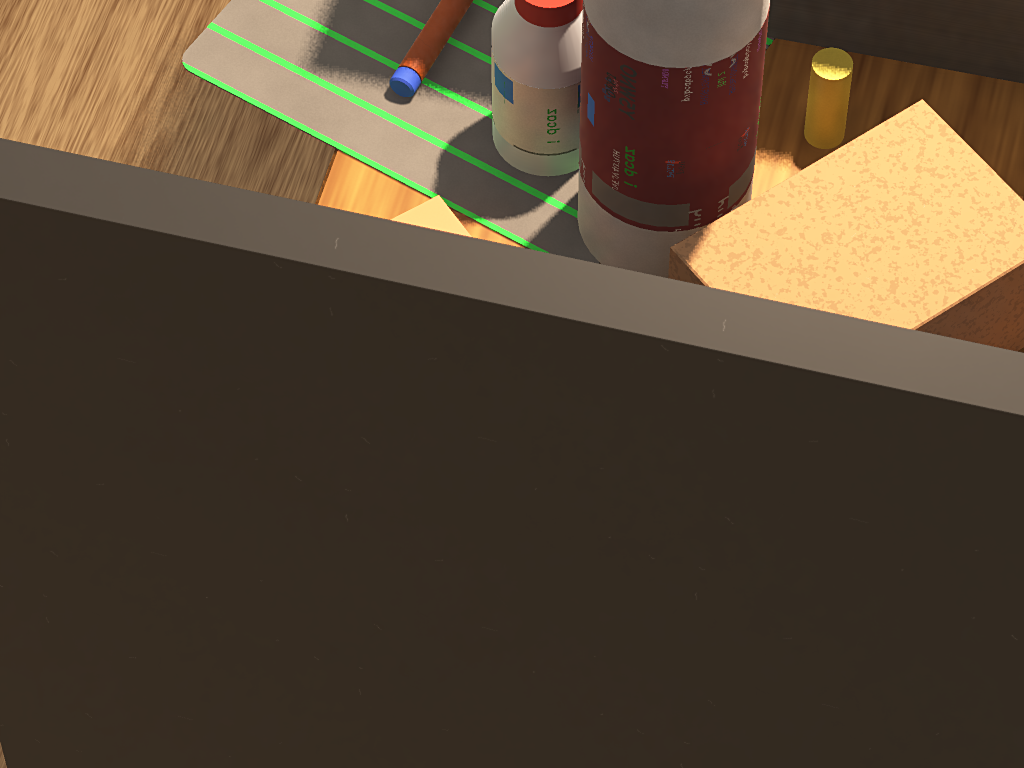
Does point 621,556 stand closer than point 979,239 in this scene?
Yes

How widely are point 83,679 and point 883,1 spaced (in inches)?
21.56

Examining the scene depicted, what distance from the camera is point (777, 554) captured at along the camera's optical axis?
3.314 ft

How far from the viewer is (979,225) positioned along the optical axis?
4.716 feet

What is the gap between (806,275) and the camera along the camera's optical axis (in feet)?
4.669

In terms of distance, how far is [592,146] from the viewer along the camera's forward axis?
1457 millimetres

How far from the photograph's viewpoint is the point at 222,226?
0.956 meters

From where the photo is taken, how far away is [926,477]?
37.68 inches

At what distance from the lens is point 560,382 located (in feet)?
3.167

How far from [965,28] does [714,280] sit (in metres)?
0.211

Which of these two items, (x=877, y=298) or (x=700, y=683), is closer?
(x=700, y=683)

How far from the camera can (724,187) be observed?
146.2cm

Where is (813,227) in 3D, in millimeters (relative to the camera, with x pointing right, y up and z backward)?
(125, 65, -1437)

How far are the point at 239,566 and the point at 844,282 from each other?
0.405 metres

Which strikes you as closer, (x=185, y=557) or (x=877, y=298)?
(x=185, y=557)

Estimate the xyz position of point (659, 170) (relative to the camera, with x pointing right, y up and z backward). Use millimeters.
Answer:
(61, 89, -1440)

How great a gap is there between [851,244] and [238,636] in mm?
400
